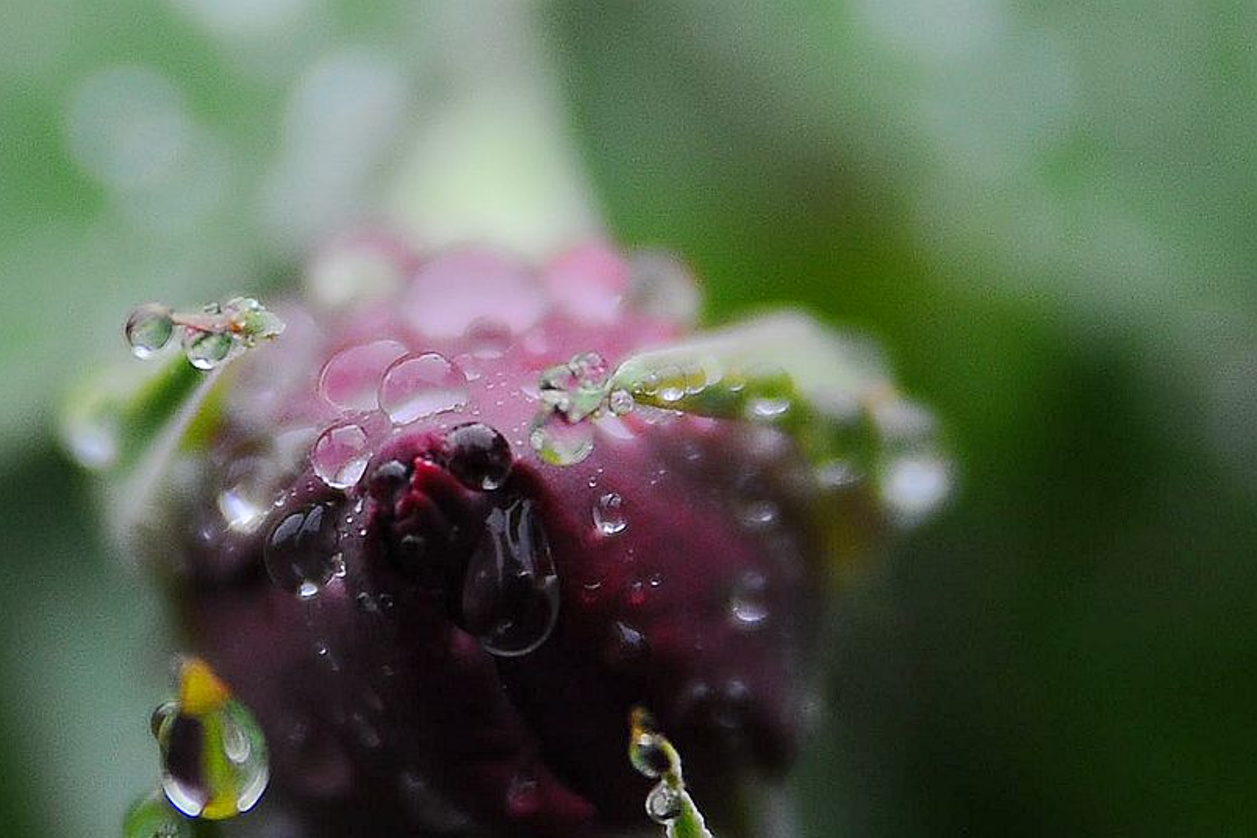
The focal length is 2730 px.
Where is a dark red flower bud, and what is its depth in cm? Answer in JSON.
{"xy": [507, 579], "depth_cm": 6.2}
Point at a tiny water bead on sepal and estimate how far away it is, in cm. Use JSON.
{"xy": [208, 748], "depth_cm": 6.5}
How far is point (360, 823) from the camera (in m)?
0.068
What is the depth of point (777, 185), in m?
0.106
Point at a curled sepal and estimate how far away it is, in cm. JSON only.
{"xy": [812, 413], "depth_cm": 7.3}
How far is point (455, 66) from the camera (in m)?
0.103
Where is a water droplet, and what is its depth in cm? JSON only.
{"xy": [512, 583], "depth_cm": 6.2}
